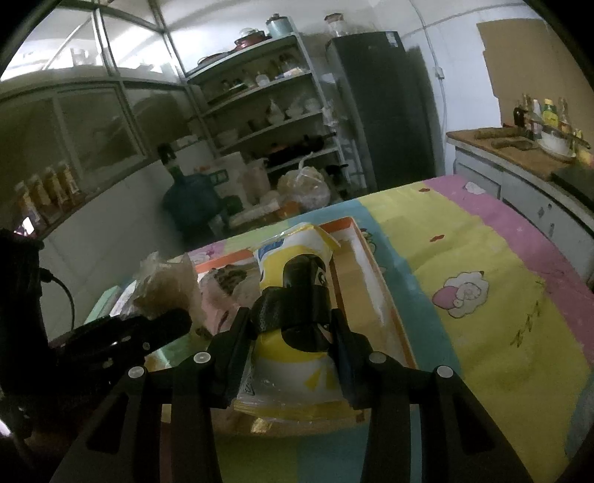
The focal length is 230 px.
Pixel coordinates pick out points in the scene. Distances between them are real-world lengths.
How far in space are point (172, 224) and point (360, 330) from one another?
1066mm

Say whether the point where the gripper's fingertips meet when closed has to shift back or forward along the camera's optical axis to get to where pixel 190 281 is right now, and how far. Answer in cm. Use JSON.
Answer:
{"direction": "forward", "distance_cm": 2.6}

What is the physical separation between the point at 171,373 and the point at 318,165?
2002mm

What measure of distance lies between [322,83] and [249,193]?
114.2 cm

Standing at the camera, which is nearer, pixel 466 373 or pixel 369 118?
pixel 466 373

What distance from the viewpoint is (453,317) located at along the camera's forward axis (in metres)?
0.151

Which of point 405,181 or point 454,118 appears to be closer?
point 454,118

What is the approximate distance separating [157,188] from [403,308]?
1125 mm

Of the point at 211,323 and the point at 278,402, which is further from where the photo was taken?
the point at 211,323

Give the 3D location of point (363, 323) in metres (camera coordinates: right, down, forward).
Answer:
(0.062, 0.060, 0.185)

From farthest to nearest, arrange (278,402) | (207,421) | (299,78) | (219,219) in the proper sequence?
(299,78) > (219,219) > (278,402) > (207,421)

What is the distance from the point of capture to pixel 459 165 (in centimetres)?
78.0

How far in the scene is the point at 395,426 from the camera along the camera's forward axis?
0.044 m

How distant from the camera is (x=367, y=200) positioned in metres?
0.365

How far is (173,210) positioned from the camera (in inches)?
37.32

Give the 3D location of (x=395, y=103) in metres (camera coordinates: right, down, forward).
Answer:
(0.779, -1.133, 1.327)

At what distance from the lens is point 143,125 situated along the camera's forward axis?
3.268ft

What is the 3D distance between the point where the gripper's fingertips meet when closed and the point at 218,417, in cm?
10.3

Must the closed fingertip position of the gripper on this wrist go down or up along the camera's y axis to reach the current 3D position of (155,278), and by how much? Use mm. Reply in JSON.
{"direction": "up", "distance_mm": 19}

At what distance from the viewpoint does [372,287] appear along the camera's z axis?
208 mm

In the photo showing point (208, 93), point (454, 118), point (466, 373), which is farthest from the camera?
point (208, 93)

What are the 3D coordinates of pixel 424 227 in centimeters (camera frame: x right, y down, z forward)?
(16.7, -3.3, 25.4)

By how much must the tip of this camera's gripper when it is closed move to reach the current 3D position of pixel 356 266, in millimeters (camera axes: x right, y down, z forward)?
(69, -22, 116)

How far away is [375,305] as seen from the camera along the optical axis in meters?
0.195

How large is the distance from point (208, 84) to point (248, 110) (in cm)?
50.5

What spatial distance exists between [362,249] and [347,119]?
1.928 meters

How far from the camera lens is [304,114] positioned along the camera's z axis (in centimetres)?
155.0
